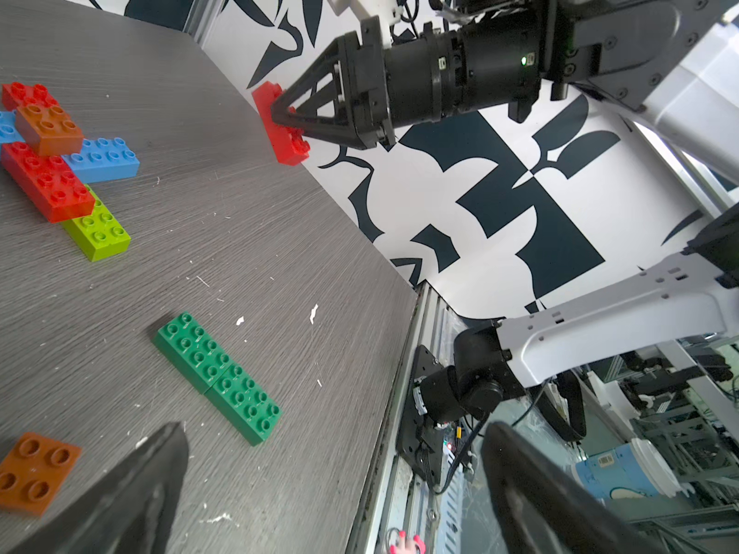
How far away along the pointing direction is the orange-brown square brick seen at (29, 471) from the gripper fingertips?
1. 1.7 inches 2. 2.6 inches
1.
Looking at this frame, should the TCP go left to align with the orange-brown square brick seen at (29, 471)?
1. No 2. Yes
2.
